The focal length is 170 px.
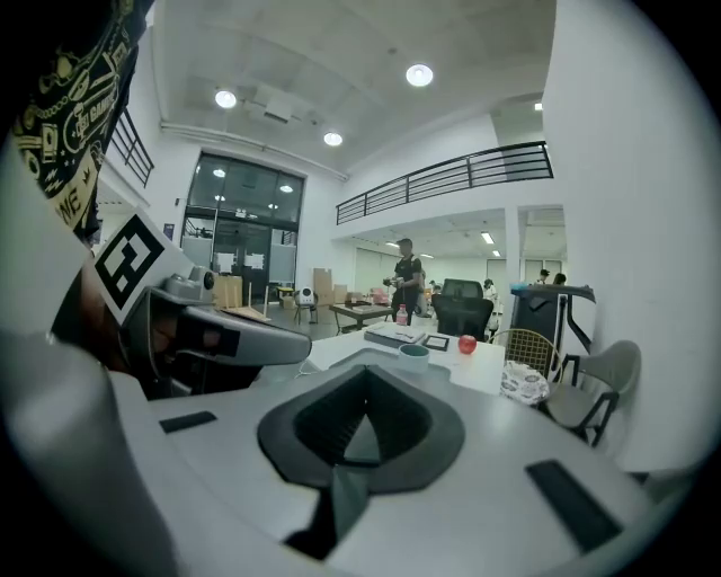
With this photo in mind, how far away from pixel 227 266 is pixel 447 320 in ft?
18.70

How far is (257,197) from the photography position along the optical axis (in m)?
4.62

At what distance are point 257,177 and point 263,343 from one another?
6.64 meters

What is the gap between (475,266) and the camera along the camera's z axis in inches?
220.72

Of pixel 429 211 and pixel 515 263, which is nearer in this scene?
pixel 515 263

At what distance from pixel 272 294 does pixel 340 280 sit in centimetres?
263.0

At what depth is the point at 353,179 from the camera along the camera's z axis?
5.70 m

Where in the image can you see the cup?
(414, 356)

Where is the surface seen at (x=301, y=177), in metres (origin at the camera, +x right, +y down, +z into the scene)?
(-2.321, -3.967, 5.416)

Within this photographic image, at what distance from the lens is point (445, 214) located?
10.034ft

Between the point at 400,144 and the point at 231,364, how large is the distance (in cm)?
586.7

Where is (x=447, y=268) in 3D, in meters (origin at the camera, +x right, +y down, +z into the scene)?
(3.347, -0.673, 6.425)

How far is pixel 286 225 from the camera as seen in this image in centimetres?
536.1

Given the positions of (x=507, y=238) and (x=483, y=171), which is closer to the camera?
(x=507, y=238)

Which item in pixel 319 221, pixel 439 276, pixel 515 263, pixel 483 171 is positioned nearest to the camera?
pixel 515 263

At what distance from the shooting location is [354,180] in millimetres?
5633

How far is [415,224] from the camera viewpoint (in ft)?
13.01

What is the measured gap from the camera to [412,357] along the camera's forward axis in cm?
37.3
